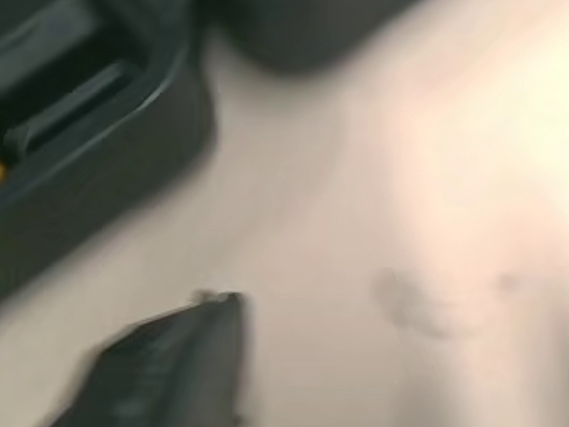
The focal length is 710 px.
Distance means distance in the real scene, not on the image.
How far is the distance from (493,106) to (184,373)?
3.75 inches

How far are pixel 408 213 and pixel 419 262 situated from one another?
10 millimetres

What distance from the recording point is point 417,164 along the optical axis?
0.141 meters

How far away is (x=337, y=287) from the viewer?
134 mm

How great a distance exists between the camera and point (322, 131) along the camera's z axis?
148 millimetres

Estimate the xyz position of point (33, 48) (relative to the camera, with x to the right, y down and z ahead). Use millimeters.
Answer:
(-46, -31, 142)

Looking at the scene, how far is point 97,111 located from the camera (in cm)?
12.3

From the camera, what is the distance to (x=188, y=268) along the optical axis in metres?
0.141

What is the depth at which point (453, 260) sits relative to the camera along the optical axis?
131 mm

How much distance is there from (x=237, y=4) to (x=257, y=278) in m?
0.051

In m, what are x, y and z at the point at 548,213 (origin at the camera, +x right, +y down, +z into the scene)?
(0.050, 0.000, 0.131)

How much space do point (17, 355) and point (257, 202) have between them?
5.2 cm

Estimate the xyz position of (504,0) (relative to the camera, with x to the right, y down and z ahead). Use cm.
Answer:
(4.8, -4.7, 15.3)

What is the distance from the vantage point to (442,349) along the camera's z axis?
0.125 metres

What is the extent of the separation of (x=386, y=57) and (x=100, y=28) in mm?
57

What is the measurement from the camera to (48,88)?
140mm

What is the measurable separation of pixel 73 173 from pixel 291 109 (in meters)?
0.049

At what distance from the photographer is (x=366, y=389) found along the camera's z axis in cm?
12.4
